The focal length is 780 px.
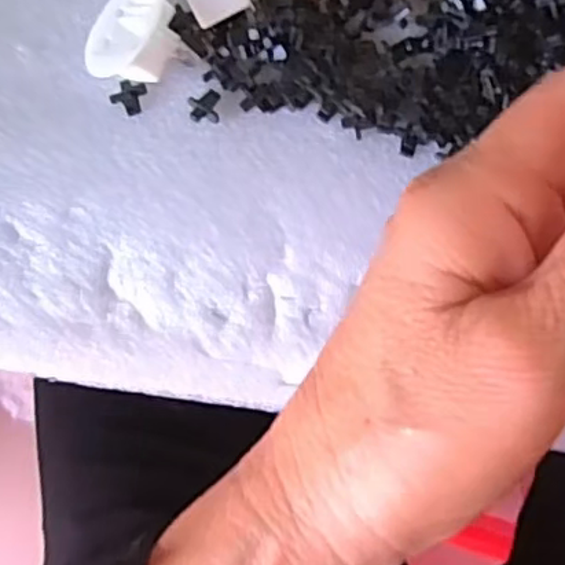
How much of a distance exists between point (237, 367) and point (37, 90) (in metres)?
0.103

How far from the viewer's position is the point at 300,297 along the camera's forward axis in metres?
0.228

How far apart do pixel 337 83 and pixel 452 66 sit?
0.034m

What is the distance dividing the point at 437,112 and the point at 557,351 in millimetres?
92

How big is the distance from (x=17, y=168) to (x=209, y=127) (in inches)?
2.30

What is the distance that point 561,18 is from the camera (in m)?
0.222

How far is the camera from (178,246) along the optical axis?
0.228 m

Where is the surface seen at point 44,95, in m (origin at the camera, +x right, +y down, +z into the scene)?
(-0.072, -0.057, 0.233)

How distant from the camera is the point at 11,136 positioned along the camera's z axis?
234mm

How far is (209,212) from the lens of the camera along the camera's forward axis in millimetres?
228

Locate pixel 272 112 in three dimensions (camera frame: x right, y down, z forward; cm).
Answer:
(-0.3, -5.1, 22.9)

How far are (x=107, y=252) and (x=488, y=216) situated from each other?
114 mm

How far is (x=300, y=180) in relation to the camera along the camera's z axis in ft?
0.747

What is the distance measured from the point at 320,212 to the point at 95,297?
0.070m

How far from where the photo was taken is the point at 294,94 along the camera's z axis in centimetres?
22.7

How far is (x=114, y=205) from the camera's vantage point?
0.751 feet

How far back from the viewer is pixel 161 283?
22.9 cm

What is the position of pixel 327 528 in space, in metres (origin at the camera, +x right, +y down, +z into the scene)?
(0.010, 0.051, 0.172)
